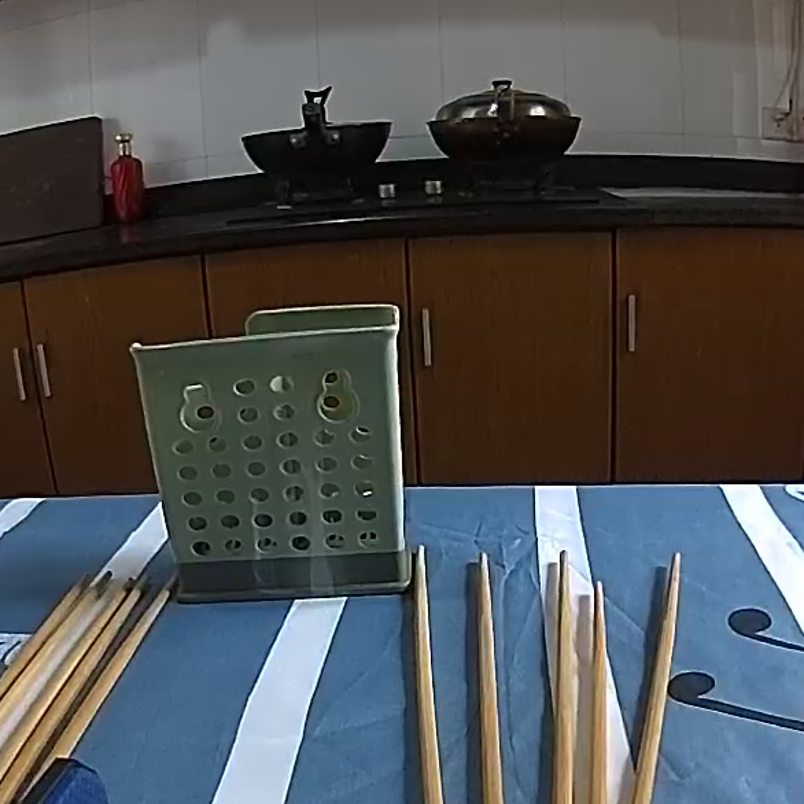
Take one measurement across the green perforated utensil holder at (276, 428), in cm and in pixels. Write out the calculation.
Real size ≈ 12.4 cm
Opposite edges: (152, 459), (399, 447)
Apparent size = √((399 - 152)² + (459 - 447)²) = 247 px
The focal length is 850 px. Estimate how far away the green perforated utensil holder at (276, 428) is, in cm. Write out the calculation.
Depth = focal length × real size / apparent size = 850 × 12.4 / 247 = 42.7 cm
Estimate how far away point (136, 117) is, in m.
1.799
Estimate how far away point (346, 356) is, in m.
0.384
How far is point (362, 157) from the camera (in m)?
1.571
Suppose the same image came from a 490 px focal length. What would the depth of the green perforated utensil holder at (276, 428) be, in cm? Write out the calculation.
Depth = focal length × real size / apparent size = 490 × 12.4 / 247 = 24.6 cm
